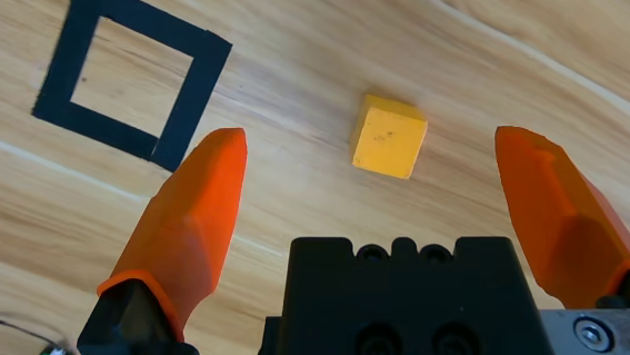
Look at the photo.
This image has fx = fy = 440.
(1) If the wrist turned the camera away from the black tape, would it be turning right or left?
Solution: right
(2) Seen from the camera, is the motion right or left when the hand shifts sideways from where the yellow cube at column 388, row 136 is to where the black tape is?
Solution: left
